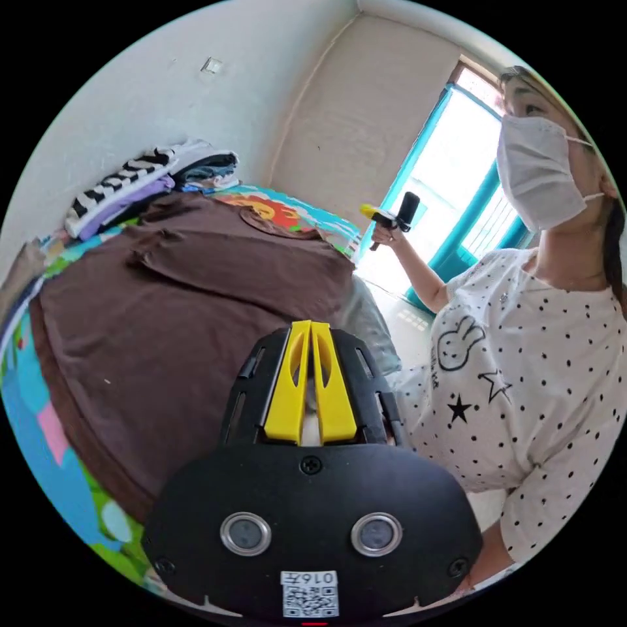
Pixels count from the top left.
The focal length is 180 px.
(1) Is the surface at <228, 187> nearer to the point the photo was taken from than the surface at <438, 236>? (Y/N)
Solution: Y
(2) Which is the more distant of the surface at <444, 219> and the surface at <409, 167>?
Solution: surface at <444, 219>
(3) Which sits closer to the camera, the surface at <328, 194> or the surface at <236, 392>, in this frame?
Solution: surface at <236, 392>
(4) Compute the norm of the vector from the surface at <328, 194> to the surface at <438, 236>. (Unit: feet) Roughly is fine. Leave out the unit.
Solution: 5
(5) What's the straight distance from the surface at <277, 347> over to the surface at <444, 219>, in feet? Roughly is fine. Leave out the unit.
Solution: 8
